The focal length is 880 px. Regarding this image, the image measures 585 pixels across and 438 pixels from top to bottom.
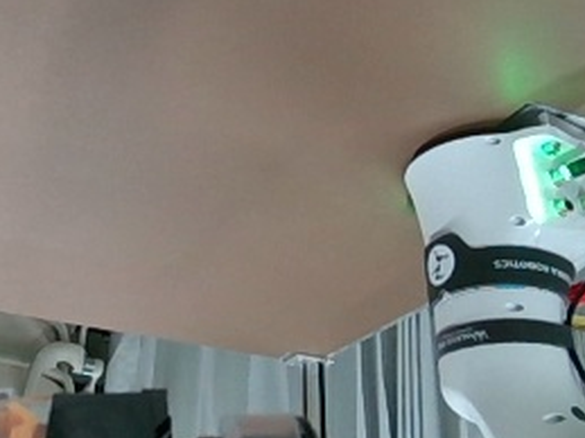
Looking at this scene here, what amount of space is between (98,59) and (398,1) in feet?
0.806

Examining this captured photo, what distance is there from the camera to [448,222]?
0.794 metres

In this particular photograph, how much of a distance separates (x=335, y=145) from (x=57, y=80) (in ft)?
0.877

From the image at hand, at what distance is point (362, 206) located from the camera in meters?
0.951

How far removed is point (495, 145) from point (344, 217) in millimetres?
223

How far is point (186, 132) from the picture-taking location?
809mm

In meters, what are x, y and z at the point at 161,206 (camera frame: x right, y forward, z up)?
(-0.143, 0.941, 0.014)

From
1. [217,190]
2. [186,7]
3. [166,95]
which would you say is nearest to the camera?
[186,7]

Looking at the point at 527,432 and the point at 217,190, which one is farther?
the point at 217,190

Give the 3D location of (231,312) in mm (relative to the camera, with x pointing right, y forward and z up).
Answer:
(-88, 1232, -130)

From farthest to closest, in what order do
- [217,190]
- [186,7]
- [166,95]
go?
[217,190]
[166,95]
[186,7]

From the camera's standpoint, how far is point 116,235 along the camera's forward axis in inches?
39.80

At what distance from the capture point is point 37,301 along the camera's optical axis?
3.950 ft

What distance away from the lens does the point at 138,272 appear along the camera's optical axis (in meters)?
1.101

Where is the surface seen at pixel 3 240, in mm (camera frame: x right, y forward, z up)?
(-348, 1017, -26)

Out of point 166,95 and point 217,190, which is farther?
point 217,190

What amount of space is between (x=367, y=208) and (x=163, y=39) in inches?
13.65

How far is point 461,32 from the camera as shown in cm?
69.1

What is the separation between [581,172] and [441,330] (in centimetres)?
18.8

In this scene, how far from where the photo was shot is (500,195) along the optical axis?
0.777m

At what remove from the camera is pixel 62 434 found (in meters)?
0.129

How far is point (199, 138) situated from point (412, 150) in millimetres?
201
